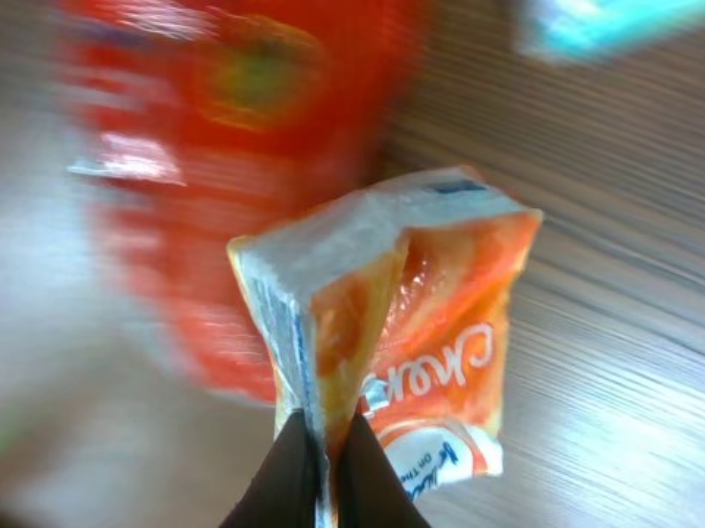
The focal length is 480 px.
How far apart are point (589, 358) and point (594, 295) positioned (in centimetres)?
2.5

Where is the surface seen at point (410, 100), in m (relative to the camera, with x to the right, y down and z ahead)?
(0.018, -0.053, 0.154)

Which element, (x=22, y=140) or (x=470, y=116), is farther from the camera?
(x=22, y=140)

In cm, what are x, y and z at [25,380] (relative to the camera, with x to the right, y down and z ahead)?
(-19.1, 6.8, 26.6)

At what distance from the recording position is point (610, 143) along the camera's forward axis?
14.5cm

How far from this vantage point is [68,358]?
248 millimetres

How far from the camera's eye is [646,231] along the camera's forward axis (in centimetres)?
15.2

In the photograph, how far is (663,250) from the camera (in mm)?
152

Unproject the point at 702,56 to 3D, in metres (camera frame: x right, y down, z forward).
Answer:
(0.094, -0.056, 0.132)

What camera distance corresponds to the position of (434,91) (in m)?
0.151

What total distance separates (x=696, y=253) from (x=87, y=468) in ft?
1.071

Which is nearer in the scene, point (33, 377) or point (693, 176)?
point (693, 176)

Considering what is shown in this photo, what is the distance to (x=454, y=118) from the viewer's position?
0.502 feet

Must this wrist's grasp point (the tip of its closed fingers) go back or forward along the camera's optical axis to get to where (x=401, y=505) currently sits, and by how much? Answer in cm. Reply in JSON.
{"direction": "back", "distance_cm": 3.5}

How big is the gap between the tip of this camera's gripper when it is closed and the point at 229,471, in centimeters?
18.0

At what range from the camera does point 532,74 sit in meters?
0.143

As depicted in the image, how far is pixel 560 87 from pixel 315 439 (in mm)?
123

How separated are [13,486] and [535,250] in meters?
0.370

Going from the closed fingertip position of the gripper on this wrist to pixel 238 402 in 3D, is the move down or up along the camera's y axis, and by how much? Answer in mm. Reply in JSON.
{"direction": "down", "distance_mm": 32}

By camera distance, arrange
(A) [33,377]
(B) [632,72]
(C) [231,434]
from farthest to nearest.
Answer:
1. (A) [33,377]
2. (C) [231,434]
3. (B) [632,72]

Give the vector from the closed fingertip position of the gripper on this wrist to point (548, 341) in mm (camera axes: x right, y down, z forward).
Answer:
(75, -7, 79)

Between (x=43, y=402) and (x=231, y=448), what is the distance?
12.5cm

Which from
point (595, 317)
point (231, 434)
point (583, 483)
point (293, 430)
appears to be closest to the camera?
point (293, 430)

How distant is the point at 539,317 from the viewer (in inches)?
6.73

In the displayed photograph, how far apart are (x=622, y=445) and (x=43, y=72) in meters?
0.268

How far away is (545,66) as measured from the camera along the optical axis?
0.142 metres

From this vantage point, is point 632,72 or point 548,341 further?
point 548,341
